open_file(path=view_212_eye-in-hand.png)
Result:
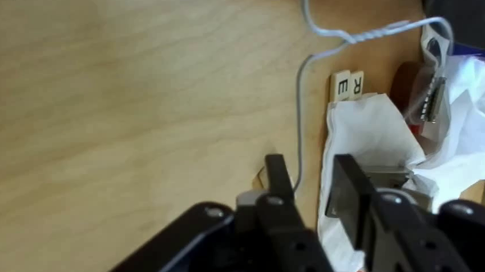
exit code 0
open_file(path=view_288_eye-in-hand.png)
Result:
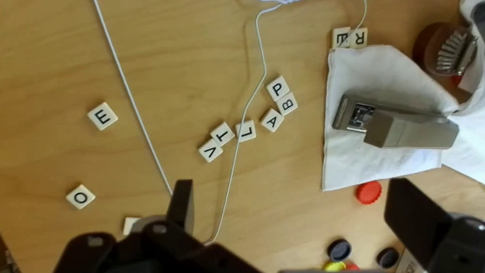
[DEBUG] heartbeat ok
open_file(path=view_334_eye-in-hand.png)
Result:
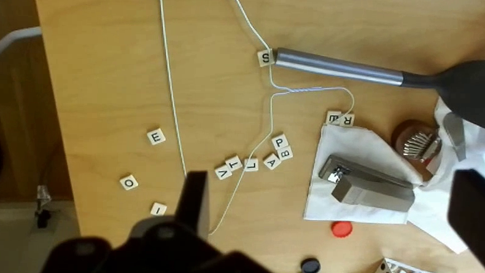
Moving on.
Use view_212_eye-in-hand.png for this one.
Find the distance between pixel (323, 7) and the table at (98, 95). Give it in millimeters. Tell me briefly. I get 146 mm.
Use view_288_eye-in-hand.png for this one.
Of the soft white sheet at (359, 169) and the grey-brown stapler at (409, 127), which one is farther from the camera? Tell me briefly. The soft white sheet.
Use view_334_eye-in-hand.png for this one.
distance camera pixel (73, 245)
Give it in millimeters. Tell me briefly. Roughly 107 mm.
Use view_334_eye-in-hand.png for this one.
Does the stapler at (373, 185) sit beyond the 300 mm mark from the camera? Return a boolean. true
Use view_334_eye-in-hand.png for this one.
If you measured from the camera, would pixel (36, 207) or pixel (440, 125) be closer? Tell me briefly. Pixel (440, 125) is nearer.
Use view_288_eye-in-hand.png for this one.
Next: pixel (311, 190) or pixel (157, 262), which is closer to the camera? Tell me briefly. Pixel (157, 262) is closer to the camera.
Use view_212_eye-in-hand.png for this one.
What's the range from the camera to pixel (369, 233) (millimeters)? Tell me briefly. Maybe 132 mm.
